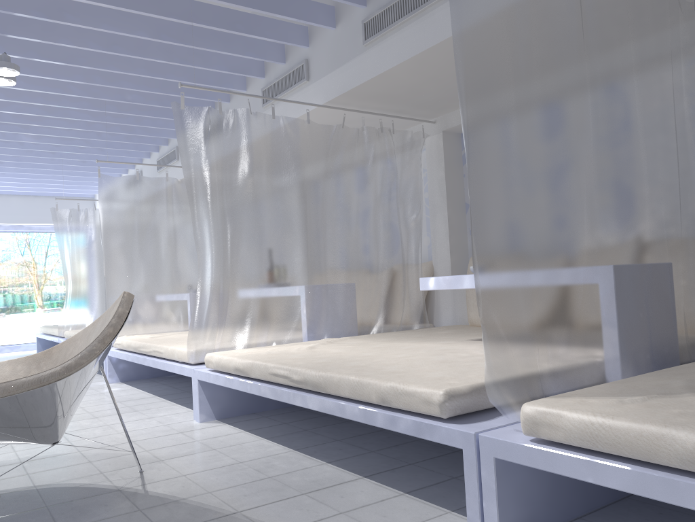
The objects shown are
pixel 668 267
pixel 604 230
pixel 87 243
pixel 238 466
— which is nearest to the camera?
pixel 604 230

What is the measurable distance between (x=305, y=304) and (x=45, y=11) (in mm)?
2396

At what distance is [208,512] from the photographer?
2.01 meters

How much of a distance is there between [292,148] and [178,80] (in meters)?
1.53

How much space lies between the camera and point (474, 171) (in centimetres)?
174

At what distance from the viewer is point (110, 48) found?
4218 mm

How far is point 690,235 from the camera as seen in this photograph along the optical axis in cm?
243

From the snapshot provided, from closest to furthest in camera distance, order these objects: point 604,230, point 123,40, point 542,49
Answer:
point 542,49 → point 604,230 → point 123,40

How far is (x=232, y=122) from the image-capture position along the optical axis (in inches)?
146

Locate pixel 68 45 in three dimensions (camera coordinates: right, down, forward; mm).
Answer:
(-1890, -1453, 4073)

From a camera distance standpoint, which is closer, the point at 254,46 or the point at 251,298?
the point at 251,298

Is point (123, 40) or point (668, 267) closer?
point (668, 267)

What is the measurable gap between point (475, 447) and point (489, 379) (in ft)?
0.64

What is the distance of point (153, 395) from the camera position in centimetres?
449

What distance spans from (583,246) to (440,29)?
1723 mm

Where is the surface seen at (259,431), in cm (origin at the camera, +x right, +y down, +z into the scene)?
(-46, 89, 312)

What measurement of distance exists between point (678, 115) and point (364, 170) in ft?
7.25

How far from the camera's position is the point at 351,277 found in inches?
163

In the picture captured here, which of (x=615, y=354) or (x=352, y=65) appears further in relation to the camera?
(x=352, y=65)

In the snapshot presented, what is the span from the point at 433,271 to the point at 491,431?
3.11 m

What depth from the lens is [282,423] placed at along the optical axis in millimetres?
3303

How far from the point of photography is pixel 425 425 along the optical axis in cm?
184

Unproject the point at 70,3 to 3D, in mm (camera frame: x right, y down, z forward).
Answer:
(-1729, -1606, 3754)
